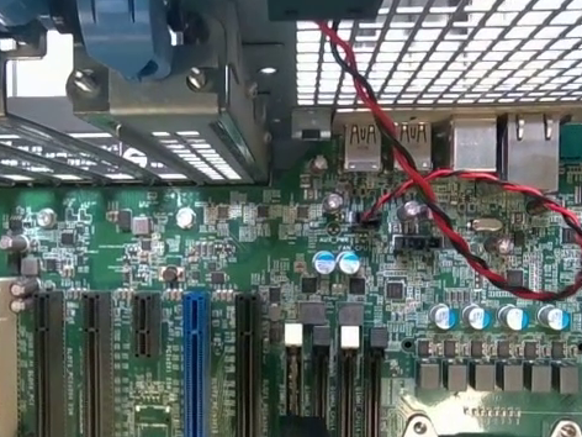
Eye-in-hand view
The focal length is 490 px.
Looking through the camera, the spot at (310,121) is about 168 millimetres away.
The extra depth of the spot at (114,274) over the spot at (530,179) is 31 millimetres.
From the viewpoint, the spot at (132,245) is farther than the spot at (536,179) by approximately 31 millimetres.
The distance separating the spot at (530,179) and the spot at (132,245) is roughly 149 millimetres.
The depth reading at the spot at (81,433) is 191 millimetres.
